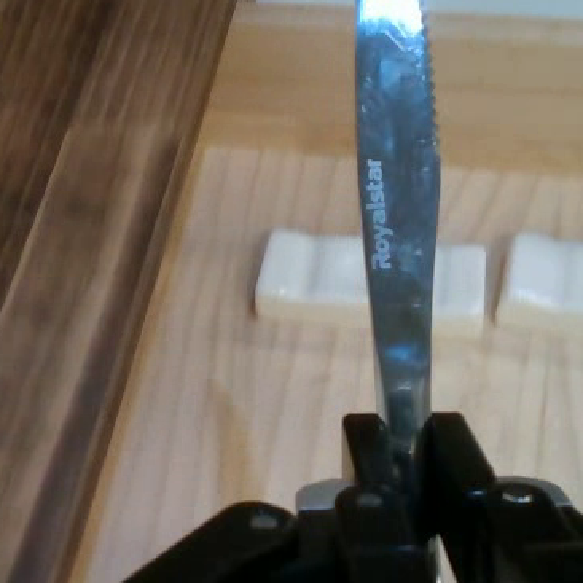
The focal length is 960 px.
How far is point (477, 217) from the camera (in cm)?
48.8
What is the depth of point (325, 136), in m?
0.507
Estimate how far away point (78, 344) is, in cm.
34.4
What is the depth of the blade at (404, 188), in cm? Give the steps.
True span: about 1.4 cm
Opposite edges: (361, 192), (439, 186)
Span in pixels = sqrt((439 - 361)^2 + (192 - 186)^2) = 78 px
Depth = focal length * true span / span in pixels = 960 * 1.4 / 78 = 17.2 cm
